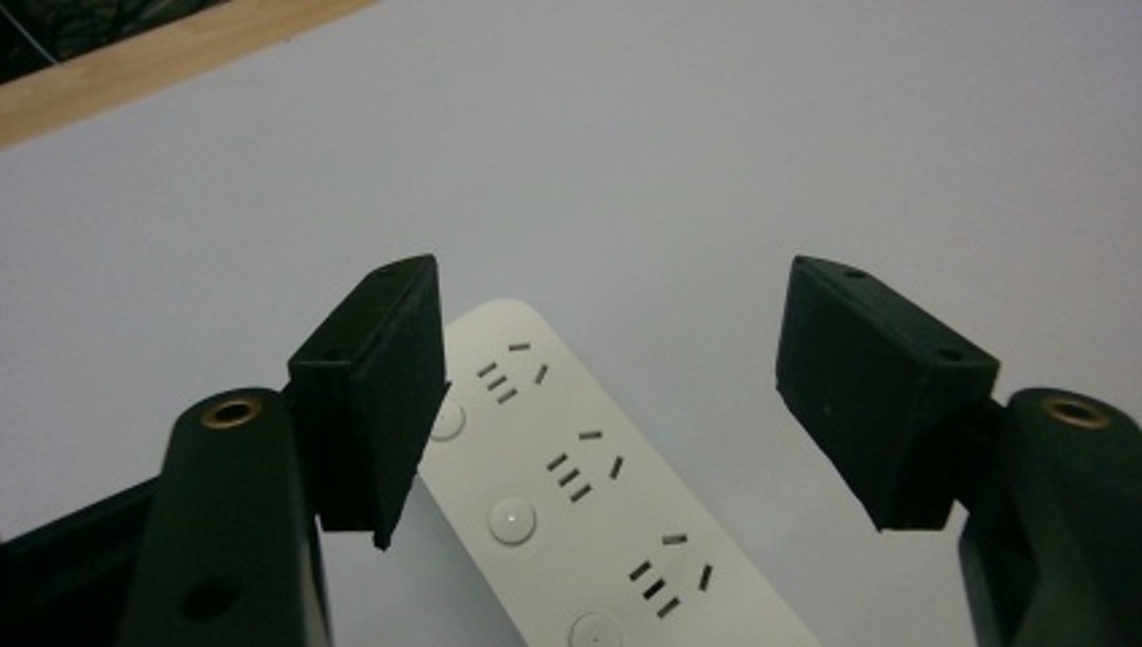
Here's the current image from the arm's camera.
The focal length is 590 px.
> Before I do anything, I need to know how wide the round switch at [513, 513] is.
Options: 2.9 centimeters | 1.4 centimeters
1.4 centimeters
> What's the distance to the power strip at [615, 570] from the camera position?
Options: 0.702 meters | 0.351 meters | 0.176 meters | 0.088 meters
0.176 meters
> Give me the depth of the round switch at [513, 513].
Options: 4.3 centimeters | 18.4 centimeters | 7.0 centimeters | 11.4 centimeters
18.4 centimeters
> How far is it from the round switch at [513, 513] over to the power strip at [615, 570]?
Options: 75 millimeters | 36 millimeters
36 millimeters
